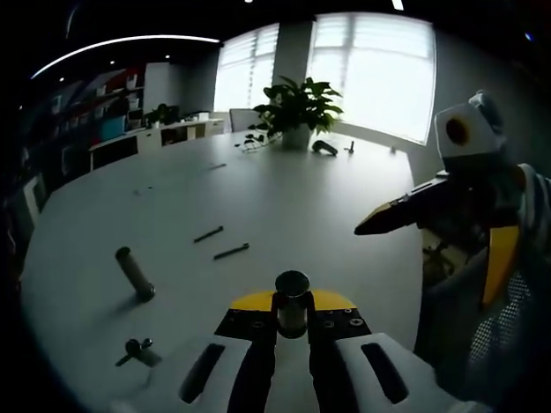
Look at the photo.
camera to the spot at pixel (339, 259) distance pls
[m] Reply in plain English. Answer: From the viewpoint of this photo, the spot at pixel (339, 259) is 0.240 metres away.
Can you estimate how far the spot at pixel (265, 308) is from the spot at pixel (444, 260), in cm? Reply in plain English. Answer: The estimated distance from the spot at pixel (265, 308) to the spot at pixel (444, 260) is 181.0 centimetres.
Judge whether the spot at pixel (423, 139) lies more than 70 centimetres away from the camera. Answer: yes
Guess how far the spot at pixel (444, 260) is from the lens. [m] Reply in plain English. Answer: The range from the camera to the spot at pixel (444, 260) is 1.071 metres.
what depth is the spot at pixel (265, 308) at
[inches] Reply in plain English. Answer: Seen from the camera, the spot at pixel (265, 308) lies at a depth of 3.4 inches.
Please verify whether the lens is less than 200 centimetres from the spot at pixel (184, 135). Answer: no
